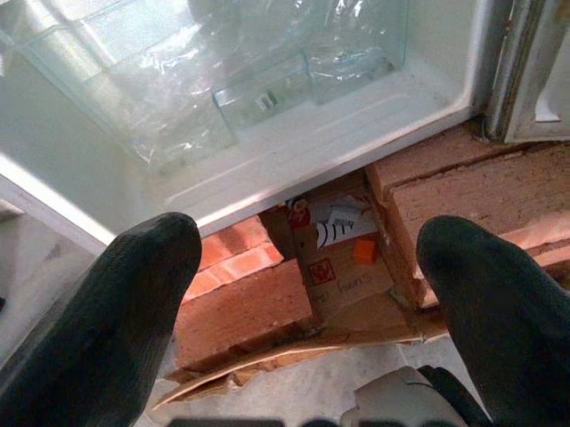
(1) For this photo, is point (x=473, y=256) or point (x=524, y=112) closer to the camera?
Solution: Point (x=473, y=256)
(2) For this photo, is point (x=115, y=205) or point (x=31, y=116) closer to the camera?
Solution: Point (x=31, y=116)
(3) For this photo, is point (x=468, y=73) or point (x=272, y=124) closer to the camera?
Solution: Point (x=468, y=73)
(4) the depth at point (x=411, y=224)?
Solution: Approx. 376 mm
(5) Kindly provide the distance between point (x=468, y=73) and point (x=272, y=124).
Solution: Approx. 212 mm
